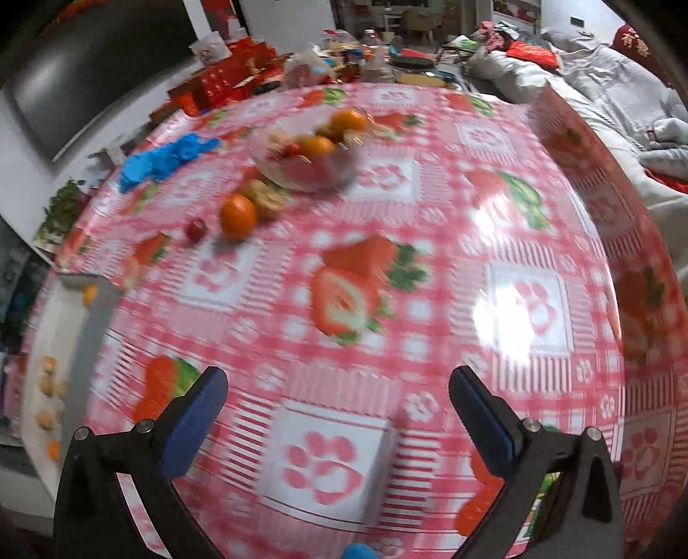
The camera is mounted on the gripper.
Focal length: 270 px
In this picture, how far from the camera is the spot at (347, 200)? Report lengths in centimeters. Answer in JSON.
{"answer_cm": 22.7}
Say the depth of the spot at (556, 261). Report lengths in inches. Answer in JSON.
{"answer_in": 6.5}
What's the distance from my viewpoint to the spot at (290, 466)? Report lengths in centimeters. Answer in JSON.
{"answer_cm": 13.1}
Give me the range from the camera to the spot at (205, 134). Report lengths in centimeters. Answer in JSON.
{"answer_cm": 39.1}
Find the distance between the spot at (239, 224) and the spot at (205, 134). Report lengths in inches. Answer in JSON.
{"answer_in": 13.9}
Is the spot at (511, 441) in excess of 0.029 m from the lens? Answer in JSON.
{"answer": true}
